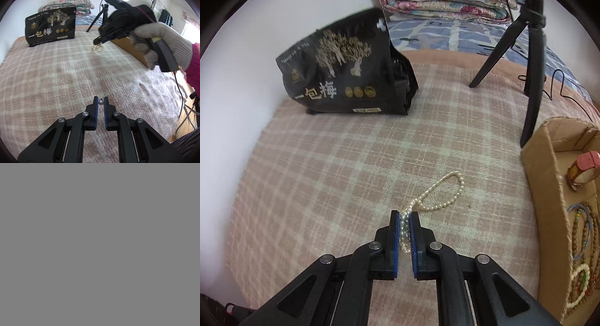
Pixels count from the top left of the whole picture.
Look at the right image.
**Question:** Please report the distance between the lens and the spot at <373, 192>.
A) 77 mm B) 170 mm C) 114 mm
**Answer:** B

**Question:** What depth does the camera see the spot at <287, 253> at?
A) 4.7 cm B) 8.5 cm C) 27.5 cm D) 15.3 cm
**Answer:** D

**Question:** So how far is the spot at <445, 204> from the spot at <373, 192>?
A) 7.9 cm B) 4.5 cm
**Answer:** A

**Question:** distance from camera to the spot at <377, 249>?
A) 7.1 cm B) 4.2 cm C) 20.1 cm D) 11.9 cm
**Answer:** A

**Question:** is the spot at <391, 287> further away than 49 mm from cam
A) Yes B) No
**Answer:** A

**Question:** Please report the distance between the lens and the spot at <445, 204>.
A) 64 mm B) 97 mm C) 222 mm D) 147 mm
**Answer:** D

